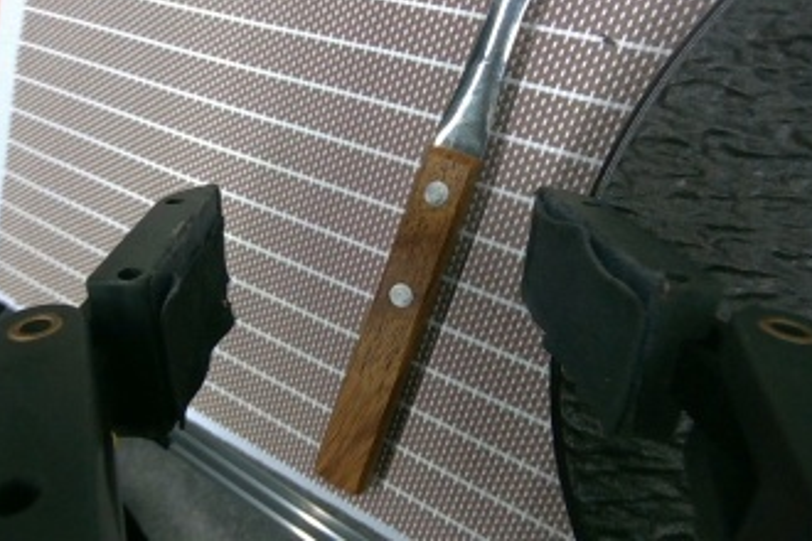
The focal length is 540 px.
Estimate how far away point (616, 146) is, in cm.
9.9
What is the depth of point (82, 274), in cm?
20.5
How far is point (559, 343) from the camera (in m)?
0.093
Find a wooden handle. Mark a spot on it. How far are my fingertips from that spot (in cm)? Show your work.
Where the fingertips would meet: pixel (387, 255), depth ≈ 11.2 cm
Wooden handle: pixel (399, 320), depth ≈ 13.8 cm
Forward = object depth − fingertip depth = 13.8 − 11.2 = 2.6 cm
Right of the fingertips ≈ 0.6 cm
Down from the fingertips ≈ 1.7 cm
Distance = √(forward² + right² + down²) = √(2.6² + 0.6² + 1.7²) = 3.2 cm
